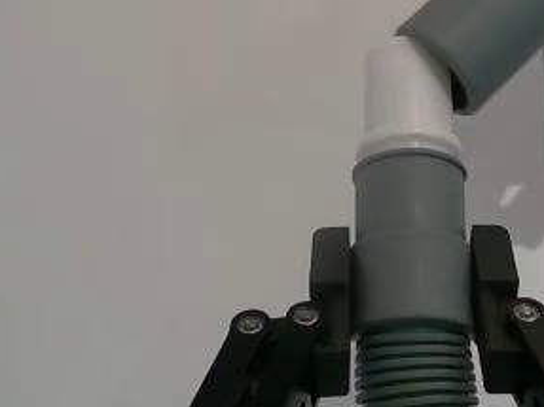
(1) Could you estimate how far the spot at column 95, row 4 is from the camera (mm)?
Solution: 414 mm
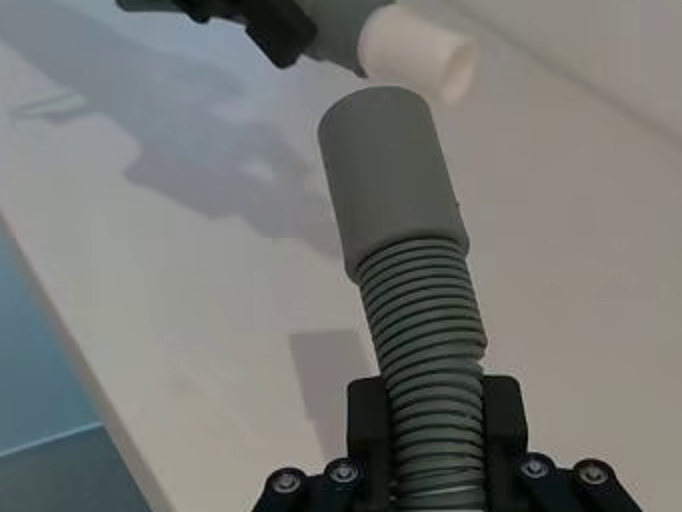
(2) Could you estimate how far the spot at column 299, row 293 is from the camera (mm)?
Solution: 379 mm
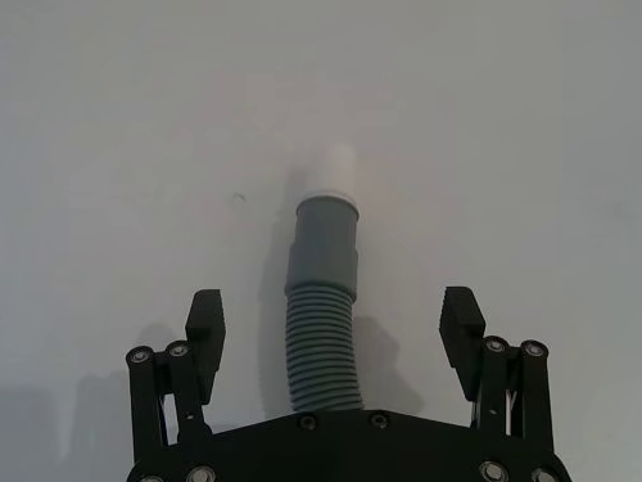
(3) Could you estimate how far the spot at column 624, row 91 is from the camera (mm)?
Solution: 250 mm
